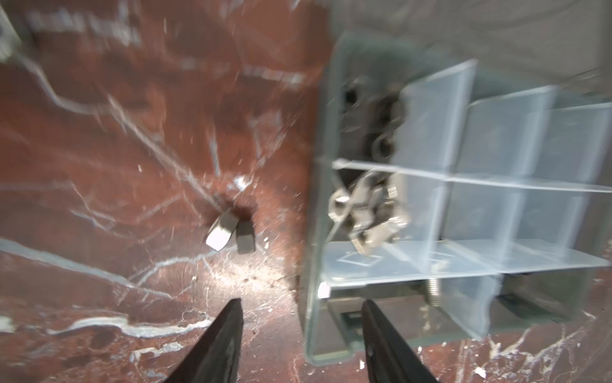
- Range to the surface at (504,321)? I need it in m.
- 0.207 meters.
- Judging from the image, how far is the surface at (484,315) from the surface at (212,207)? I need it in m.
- 0.231 meters.
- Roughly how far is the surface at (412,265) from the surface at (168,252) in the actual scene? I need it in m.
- 0.178 meters.
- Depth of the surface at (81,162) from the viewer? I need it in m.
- 0.135 meters.
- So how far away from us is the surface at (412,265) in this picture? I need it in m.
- 0.154 meters.
